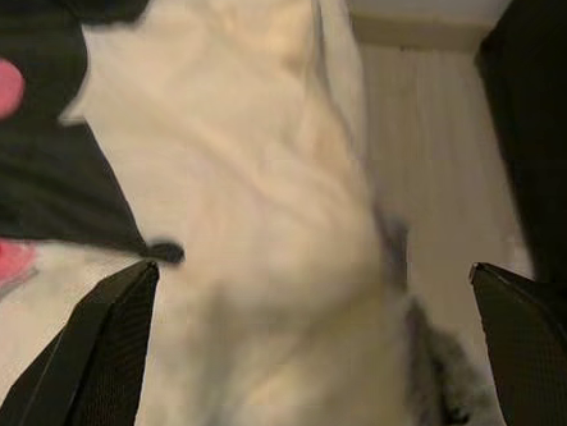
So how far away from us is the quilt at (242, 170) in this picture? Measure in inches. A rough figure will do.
Approximately 9 in.
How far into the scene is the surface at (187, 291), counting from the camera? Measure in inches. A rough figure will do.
The surface at (187, 291) sits about 8 in away.
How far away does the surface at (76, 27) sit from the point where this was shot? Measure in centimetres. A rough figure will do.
About 25 cm from the camera.
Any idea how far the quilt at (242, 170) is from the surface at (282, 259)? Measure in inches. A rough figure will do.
Roughly 2 in in a straight line.
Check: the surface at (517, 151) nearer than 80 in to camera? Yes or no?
yes
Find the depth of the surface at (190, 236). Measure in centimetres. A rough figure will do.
Approximately 22 cm.
